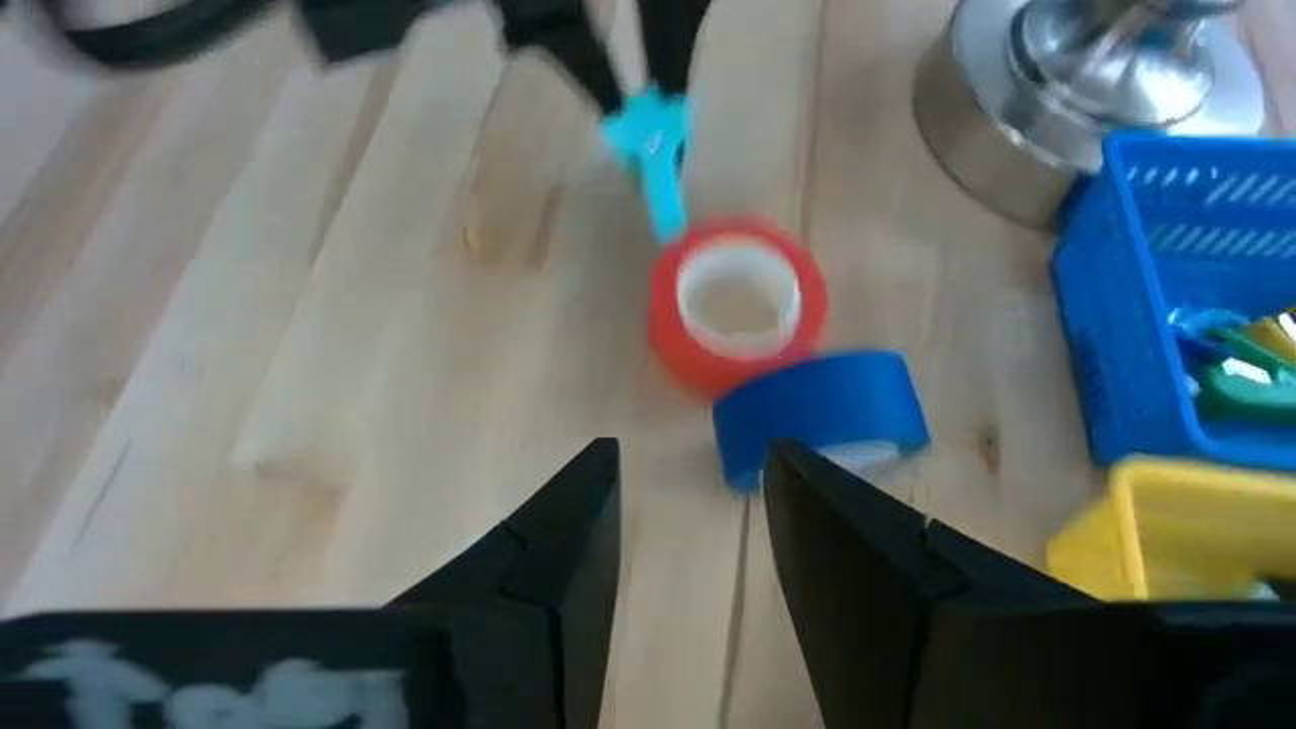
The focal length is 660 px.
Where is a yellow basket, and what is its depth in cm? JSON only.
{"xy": [1185, 535], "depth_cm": 19.9}
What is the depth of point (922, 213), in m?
0.274
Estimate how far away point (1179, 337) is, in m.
0.230
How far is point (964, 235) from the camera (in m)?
0.270
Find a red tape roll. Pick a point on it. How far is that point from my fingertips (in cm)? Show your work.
Where the fingertips would meet: pixel (708, 476), depth ≈ 10.9 cm
Red tape roll: pixel (736, 264), depth ≈ 24.3 cm
Ahead = object depth - fingertip depth = 24.3 - 10.9 = 13.4 cm
Right of the fingertips ≈ 2.3 cm
Down from the fingertips ≈ -5.5 cm
Straight-line distance = √(ahead² + right² + down²) = √(13.4² + 2.3² + (-5.5)²) = 14.7 cm
